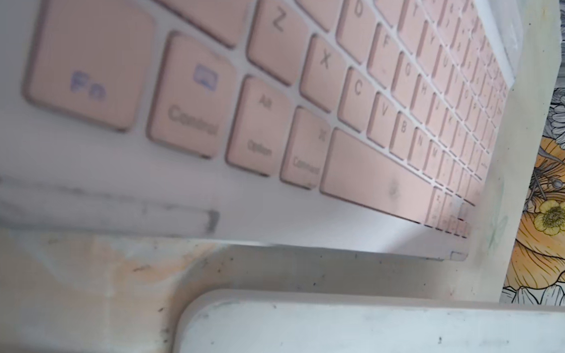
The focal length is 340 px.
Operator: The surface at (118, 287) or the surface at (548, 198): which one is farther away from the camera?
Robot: The surface at (548, 198)
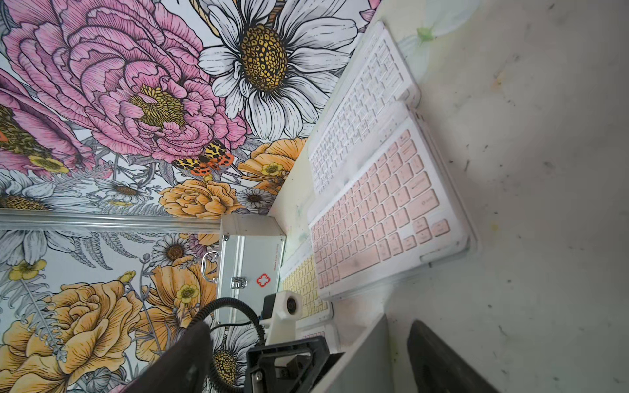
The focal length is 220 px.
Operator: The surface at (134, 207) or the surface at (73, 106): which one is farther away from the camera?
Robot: The surface at (134, 207)
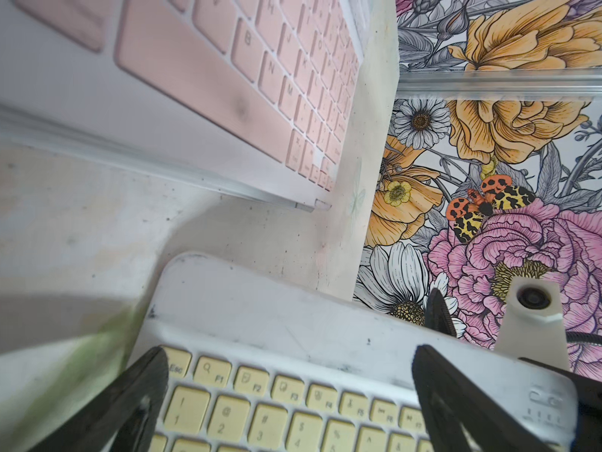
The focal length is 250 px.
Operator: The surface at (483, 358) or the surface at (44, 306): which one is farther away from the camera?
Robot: The surface at (483, 358)
